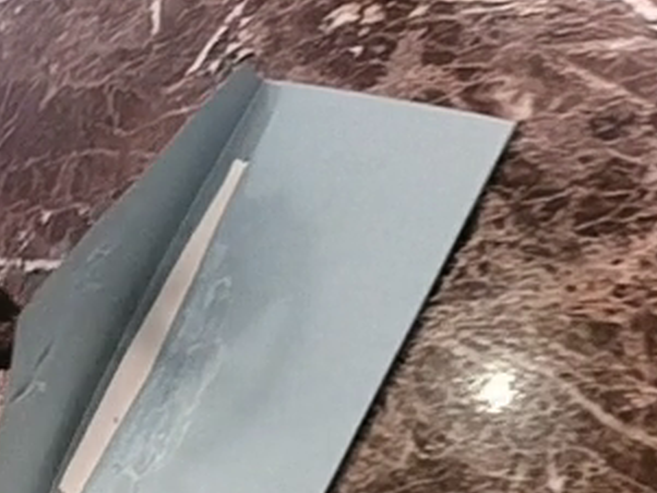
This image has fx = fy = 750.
[request] Which has the larger depth value, point x=452, y=439 or point x=328, y=164?
[reply] Point x=328, y=164
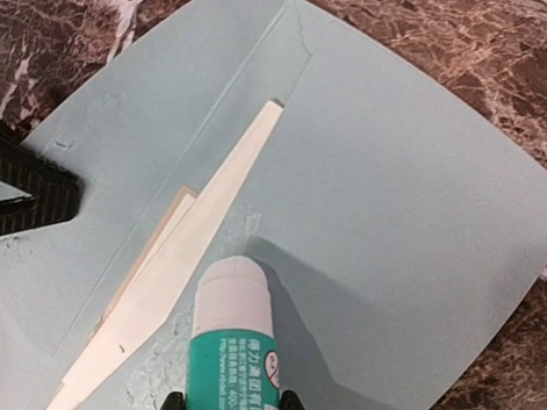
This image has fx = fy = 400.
[request] Which has the larger depth value, point x=237, y=396 or point x=469, y=275?
[reply] Point x=469, y=275
